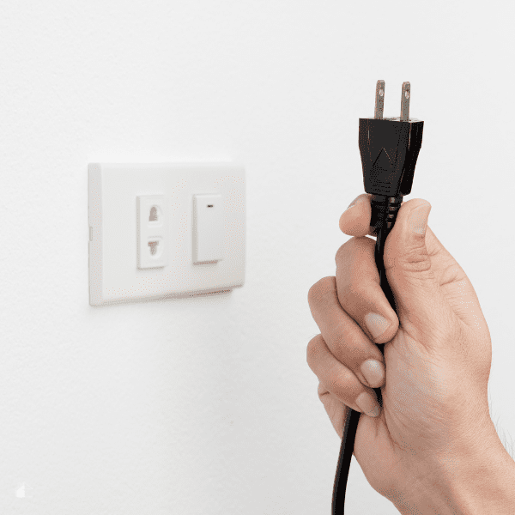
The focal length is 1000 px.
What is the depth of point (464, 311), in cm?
54.0
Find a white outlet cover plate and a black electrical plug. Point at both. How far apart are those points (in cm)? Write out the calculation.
White outlet cover plate: at (178, 234), depth ≈ 53.2 cm
Black electrical plug: at (389, 156), depth ≈ 47.0 cm
Difference in the image plane ≈ 11.0 cm
Depth difference = 53.2 - 47.0 = 6.2 cm
Total distance = √(difference in the image plane² + depth difference²) = √(11.0² + 6.2²) = 12.6 cm
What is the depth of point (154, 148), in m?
0.532
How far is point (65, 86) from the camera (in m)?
0.503
